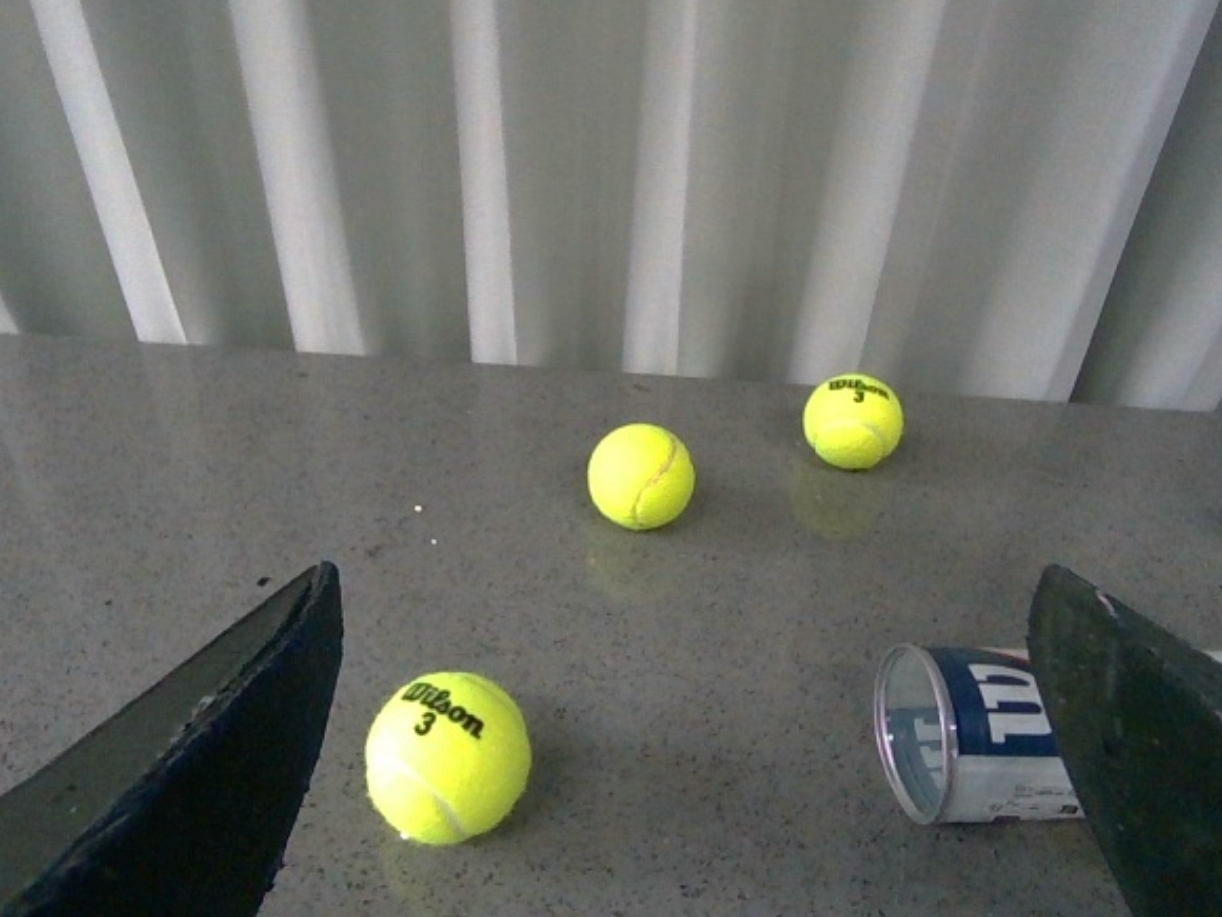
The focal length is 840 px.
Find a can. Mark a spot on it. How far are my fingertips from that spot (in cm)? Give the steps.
Where the fingertips would meet: at (675, 600), depth: about 10.2 cm
Can: at (966, 743), depth: about 32.2 cm
Forward = object depth - fingertip depth = 32.2 - 10.2 = 22.0 cm
Right of the fingertips: about 13.2 cm
Down from the fingertips: about 10.2 cm
Total distance = sqrt(forward^2 + right^2 + down^2) = sqrt(22.0^2 + 13.2^2 + 10.2^2) = 27.6 cm
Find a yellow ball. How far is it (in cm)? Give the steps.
Position in the image: (445, 749)
Edges: (447, 673), (447, 842)
Size in pixels = 842 - 673 = 169 px
Real size: about 6.4 cm
Depth = focal length * real size / size in pixels = 840 * 6.4 / 169 = 31.8 cm
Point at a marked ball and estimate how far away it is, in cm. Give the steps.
Position in the image: (852, 412)
Edges: (803, 421), (902, 421)
Size in pixels = 902 - 803 = 99 px
Real size: about 6.8 cm
Depth = focal length * real size / size in pixels = 840 * 6.8 / 99 = 57.7 cm
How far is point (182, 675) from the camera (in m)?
0.077
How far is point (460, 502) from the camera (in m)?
0.553
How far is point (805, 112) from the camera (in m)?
0.611
